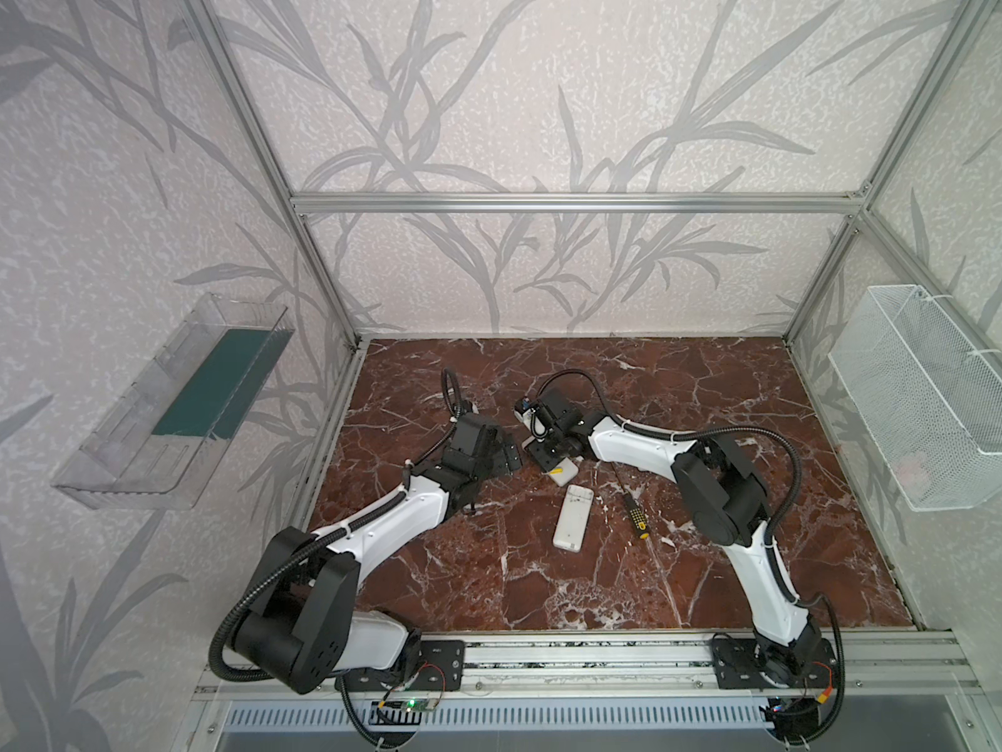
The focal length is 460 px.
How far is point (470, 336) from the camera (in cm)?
125.6
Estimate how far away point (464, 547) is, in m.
0.888
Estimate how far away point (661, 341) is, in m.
1.250
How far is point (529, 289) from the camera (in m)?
1.181
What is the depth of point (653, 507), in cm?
94.2
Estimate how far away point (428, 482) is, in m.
0.621
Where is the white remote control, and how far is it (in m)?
(575, 515), 0.919 m
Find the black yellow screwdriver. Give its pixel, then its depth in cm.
(640, 521), 89.5 cm
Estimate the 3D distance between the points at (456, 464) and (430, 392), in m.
0.476
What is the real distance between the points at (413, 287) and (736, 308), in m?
0.850
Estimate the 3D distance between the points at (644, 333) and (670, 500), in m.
0.503
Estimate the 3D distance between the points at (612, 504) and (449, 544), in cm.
33.2
